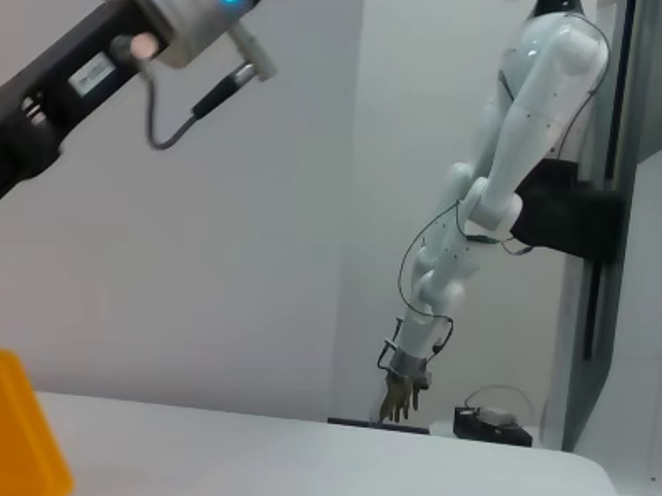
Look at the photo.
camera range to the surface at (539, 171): 2.0 metres
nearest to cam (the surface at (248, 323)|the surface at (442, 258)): The surface at (248, 323)
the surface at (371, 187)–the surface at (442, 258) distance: 0.7 metres
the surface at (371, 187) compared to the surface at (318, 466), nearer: The surface at (318, 466)
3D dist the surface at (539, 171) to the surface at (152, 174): 1.4 metres
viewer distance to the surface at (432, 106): 2.6 metres
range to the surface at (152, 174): 0.8 metres
